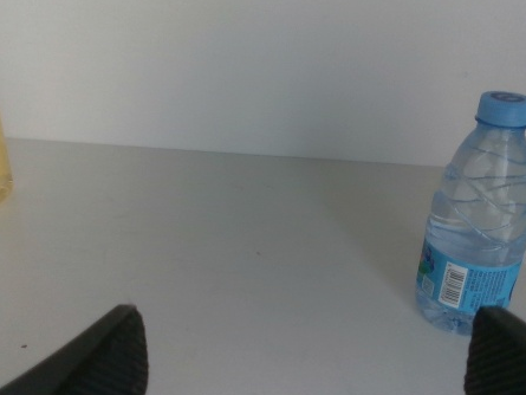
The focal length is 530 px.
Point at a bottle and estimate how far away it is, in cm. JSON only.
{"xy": [484, 199], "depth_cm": 33.3}
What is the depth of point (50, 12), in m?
0.574
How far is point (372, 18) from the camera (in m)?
0.567
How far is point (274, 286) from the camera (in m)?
0.416
